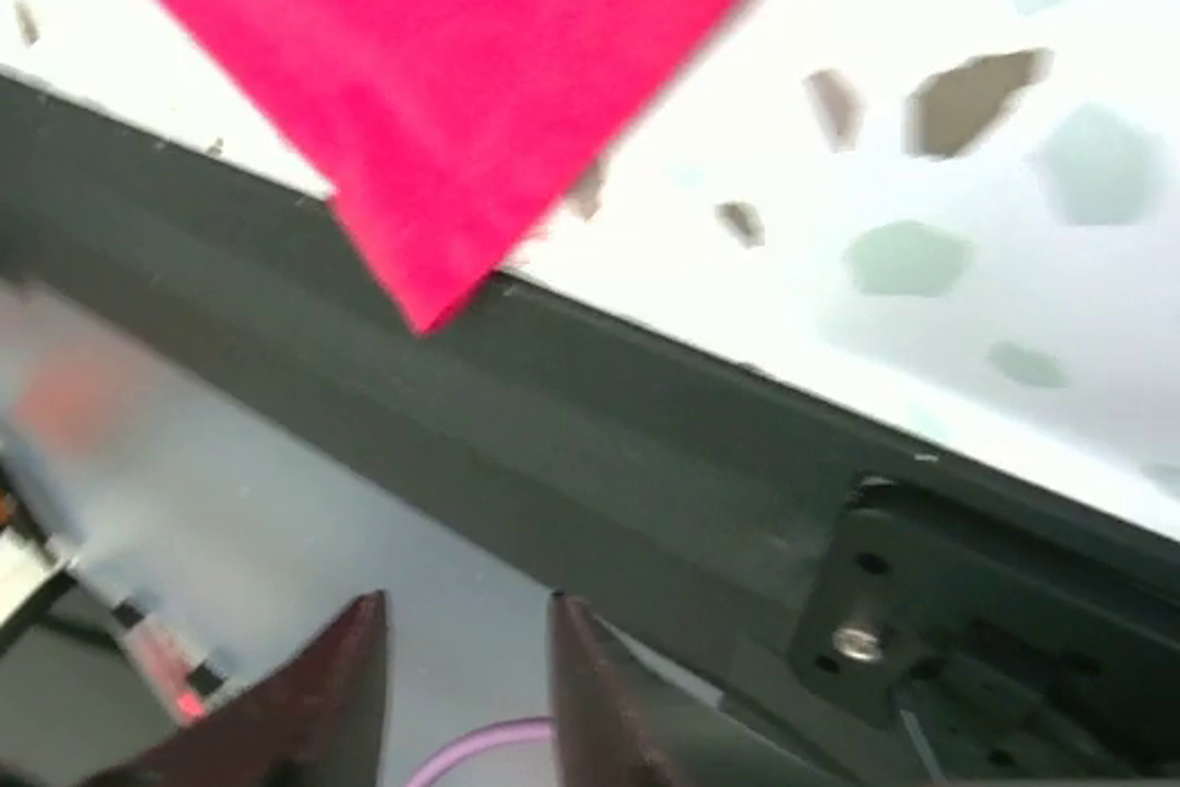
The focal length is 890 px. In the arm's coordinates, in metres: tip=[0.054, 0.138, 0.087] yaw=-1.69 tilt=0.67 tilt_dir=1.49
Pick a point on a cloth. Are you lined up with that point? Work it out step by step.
Cloth: pixel (450, 73)
Spot straight below the gripper: (708, 341)
Offset right in the image ~ -0.068 m
Offset up in the image ~ 0.038 m
Image right, in the arm's axes = (cos(yaw), sin(yaw)) = (cos(-1.69), sin(-1.69)) = (-0.119, -0.993)
Image up, in the arm's axes = (-sin(yaw), cos(yaw)) = (0.993, -0.119)
Move = offset right * image right + offset up * image up = -0.068 * (-0.119, -0.993) + 0.038 * (0.993, -0.119) = (0.046, 0.063) m
New position = tip + move = (0.054, 0.138) + (0.046, 0.063) = (0.100, 0.201) m
Length of the move = sqrt(0.046**2 + 0.063**2) = 0.078 m
Lined up (within 0.02 m)? 0.078 >= 0.02, so no
